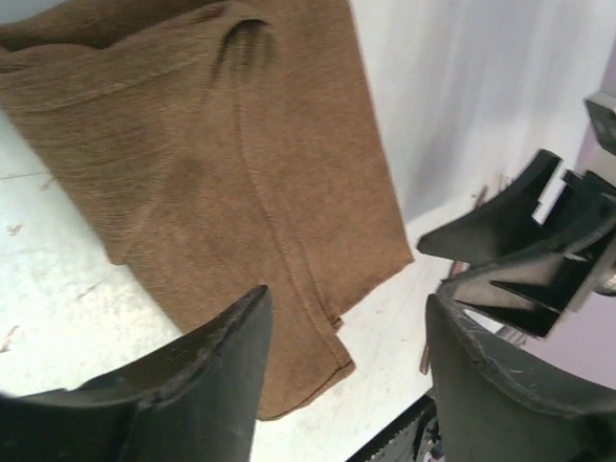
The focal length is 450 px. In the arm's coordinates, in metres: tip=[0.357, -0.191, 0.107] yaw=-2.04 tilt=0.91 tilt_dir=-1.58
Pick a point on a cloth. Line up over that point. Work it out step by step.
Cloth: at (185, 104)
Where the gripper would land: (204, 227)
Offset right in the picture ~ -0.010 m
Offset up in the picture ~ 0.058 m
Picture right, in the arm's axes = (cos(yaw), sin(yaw)) = (cos(-2.04), sin(-2.04)) = (-0.452, -0.892)
Picture up, in the arm's axes = (-sin(yaw), cos(yaw)) = (0.892, -0.452)
Move = offset right * picture right + offset up * picture up = -0.010 * (-0.452, -0.892) + 0.058 * (0.892, -0.452) = (0.056, -0.017) m
Target = tip + move = (0.357, -0.191) + (0.056, -0.017) = (0.413, -0.208) m
Distance to move = sqrt(0.056**2 + (-0.017)**2) = 0.059 m
Lined up already (within 0.02 m)? 0.059 >= 0.02, so no
